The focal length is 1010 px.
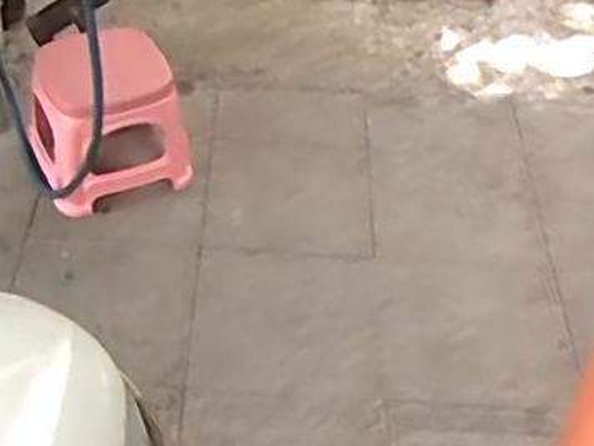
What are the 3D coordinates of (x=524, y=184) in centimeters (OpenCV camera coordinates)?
(41.1, -7.0, 186.0)

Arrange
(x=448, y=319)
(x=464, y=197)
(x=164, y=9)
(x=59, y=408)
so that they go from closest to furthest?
(x=59, y=408) < (x=448, y=319) < (x=464, y=197) < (x=164, y=9)

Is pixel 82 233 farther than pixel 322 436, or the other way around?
pixel 82 233

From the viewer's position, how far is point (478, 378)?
4.954 ft

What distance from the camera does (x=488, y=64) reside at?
6.739 feet

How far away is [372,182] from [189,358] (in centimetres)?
53.1

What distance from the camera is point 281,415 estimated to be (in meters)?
1.44

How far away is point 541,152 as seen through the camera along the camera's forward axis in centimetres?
192.6

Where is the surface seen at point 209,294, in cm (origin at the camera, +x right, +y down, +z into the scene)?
(-13.5, 11.1, 155.1)

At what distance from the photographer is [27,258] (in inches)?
61.41

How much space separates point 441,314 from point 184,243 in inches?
16.73

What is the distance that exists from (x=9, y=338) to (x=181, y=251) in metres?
1.00

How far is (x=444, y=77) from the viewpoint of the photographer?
6.647ft

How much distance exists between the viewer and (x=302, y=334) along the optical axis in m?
1.54

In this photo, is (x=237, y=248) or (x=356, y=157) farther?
(x=356, y=157)

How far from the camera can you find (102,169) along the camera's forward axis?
64.96 inches

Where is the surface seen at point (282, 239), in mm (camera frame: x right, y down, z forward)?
(-24, 28, 1678)

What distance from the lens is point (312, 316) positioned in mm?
1569

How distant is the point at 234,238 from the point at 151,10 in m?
0.60

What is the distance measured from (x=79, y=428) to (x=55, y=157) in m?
1.07

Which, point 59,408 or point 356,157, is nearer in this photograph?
point 59,408

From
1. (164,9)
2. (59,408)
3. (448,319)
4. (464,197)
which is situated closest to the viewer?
(59,408)

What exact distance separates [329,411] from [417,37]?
923 mm
